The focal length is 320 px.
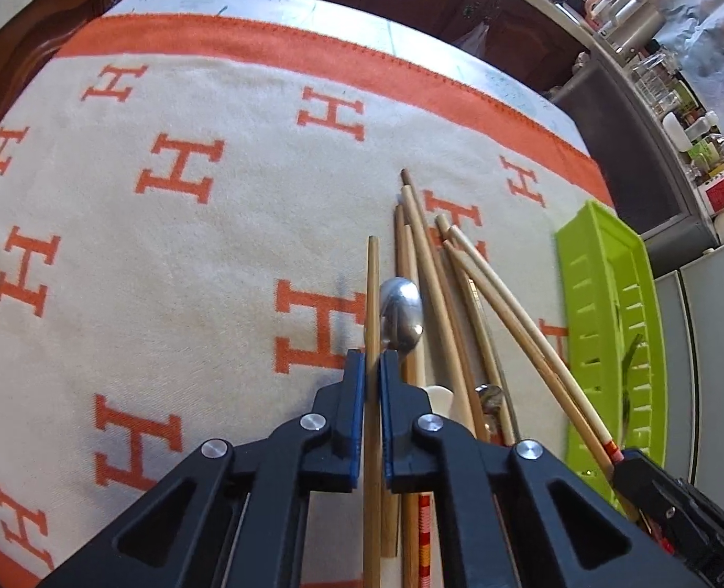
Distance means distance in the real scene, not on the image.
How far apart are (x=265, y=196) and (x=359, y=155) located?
0.068 meters

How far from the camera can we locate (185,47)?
0.171m

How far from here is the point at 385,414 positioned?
3.51 inches

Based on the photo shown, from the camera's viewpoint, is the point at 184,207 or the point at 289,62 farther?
the point at 289,62

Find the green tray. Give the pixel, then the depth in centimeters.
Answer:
(613, 309), 16.9 centimeters

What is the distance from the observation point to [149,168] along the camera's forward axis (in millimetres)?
140

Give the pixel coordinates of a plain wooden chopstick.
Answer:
(373, 288)

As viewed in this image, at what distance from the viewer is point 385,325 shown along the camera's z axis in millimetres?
153

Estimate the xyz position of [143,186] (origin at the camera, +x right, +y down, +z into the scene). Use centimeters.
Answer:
(-11.8, -5.5, 13.7)

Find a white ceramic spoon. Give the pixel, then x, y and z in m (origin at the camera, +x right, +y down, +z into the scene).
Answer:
(442, 398), at (0.037, 0.049, 0.142)

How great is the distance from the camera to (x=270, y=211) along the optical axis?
159 mm

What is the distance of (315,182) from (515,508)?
174 mm

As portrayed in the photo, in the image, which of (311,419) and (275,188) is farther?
(275,188)

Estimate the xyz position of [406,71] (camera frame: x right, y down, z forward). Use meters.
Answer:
(0.039, -0.201, 0.241)

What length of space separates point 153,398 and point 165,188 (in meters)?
0.105

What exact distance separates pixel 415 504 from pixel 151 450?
123 millimetres

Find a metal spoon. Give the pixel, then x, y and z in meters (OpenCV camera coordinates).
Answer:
[402,309], at (0.019, 0.007, 0.151)

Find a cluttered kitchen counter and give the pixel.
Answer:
(686,100)

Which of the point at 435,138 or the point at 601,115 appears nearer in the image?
the point at 435,138

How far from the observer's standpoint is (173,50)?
16.6 centimetres

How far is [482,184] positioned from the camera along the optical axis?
0.222 m

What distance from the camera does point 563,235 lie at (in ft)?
0.752
